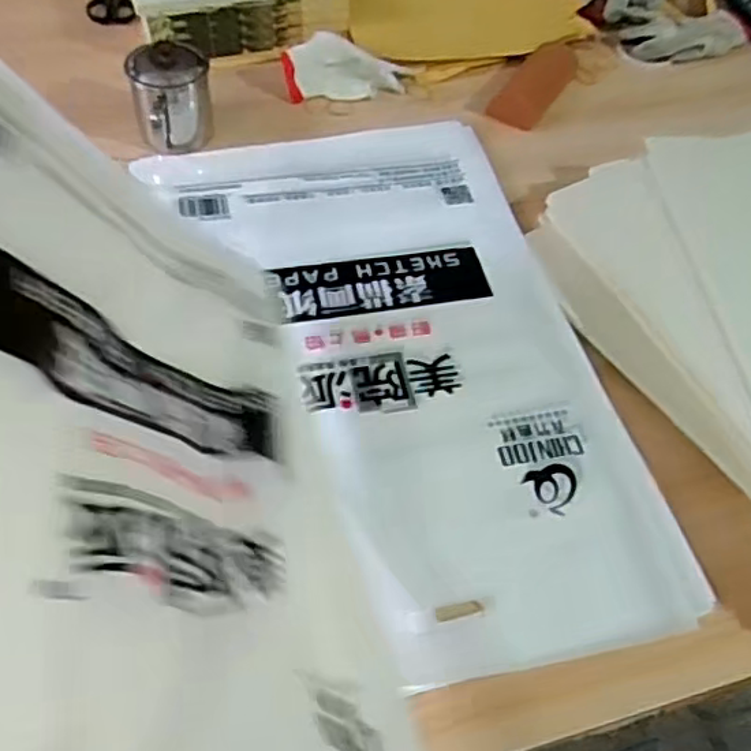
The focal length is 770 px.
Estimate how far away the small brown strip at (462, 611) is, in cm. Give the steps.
Edge pixels: (434, 616), (484, 605)
Real size ≈ 4.0 cm
Size in pixels = √((484 - 434)² + (616 - 605)²) = 51 px
Depth = focal length × real size / size in pixels = 770 × 4.0 / 51 = 60.4 cm
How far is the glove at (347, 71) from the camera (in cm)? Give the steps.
Edge pixels: (284, 75), (411, 71)
Real size ≈ 16.3 cm
Size in pixels = √((411 - 284)² + (75 - 71)²) = 127 px
Depth = focal length × real size / size in pixels = 770 × 16.3 / 127 = 98.8 cm
